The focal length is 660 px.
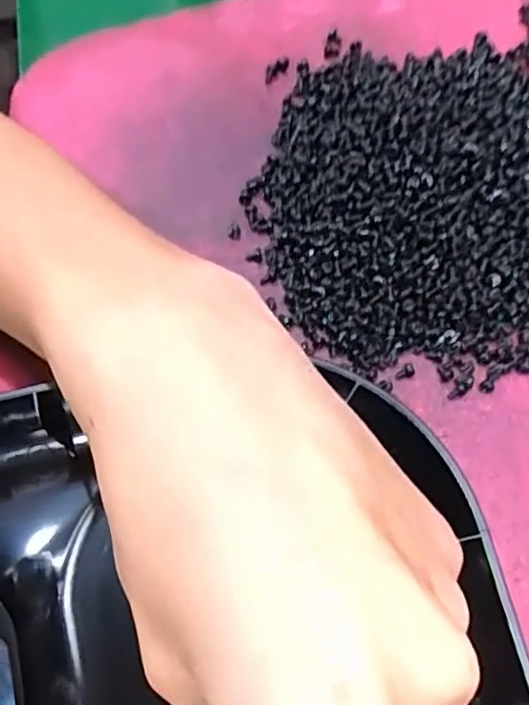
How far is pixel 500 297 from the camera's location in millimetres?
249

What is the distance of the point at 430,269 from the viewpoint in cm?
24.7

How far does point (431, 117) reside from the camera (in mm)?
260

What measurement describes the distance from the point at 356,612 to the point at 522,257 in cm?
18.0

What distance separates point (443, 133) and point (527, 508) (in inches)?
5.37

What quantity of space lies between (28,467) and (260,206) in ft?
0.437

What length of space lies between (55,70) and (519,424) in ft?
0.781

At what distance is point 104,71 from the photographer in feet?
0.987

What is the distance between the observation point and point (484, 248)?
25.2cm

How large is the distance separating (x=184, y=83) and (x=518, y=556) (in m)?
0.228

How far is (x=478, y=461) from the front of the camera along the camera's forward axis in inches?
9.02

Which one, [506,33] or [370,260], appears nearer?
[370,260]

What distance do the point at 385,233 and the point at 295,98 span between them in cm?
7.7

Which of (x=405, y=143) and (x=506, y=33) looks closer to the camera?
(x=405, y=143)

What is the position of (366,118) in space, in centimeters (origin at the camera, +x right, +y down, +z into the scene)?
(3.8, -8.3, 26.8)

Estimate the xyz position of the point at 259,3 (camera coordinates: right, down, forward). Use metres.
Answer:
(-0.003, -0.141, 0.308)

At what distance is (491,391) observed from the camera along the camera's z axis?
0.240 meters

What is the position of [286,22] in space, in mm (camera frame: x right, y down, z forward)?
(8, -130, 301)

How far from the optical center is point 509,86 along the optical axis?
276 mm

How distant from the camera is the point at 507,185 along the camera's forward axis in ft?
0.835
